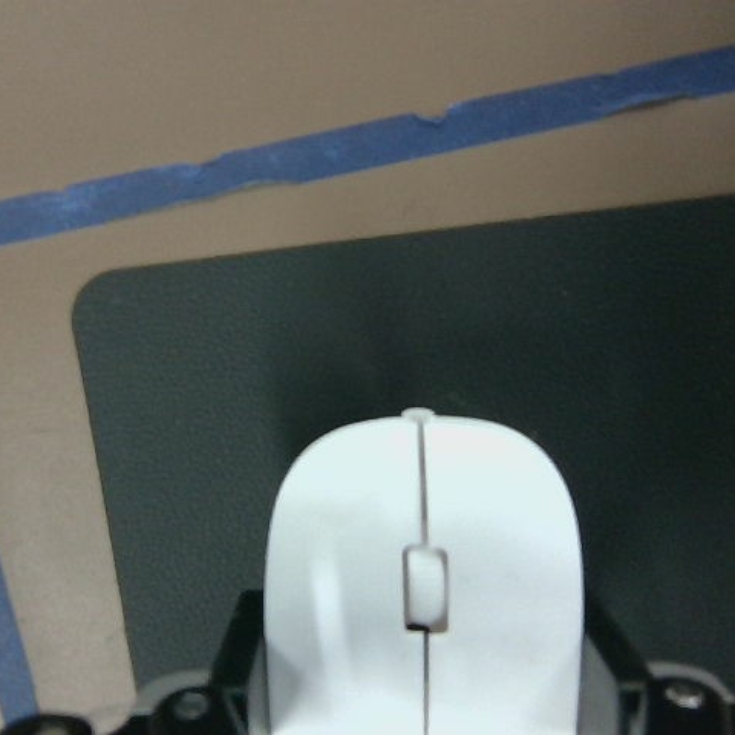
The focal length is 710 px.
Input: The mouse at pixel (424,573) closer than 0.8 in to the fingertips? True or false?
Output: False.
